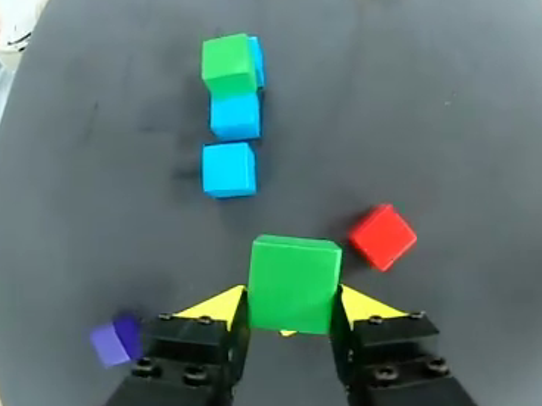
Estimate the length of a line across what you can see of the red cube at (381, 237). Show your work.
True span ~ 3.4 cm
Opposite edges: (362, 257), (401, 218)
Span in pixels = sqrt((401 - 362)**2 + (257 - 218)**2) = 55 px
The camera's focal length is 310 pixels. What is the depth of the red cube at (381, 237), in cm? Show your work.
Depth = focal length * true span / span in pixels = 310 * 3.4 / 55 = 19.2 cm
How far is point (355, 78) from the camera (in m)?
0.24
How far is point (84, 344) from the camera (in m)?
0.20
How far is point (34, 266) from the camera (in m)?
0.22
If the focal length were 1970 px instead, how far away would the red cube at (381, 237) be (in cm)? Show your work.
Depth = focal length * true span / span in pixels = 1970 * 3.4 / 55 = 121.8 cm
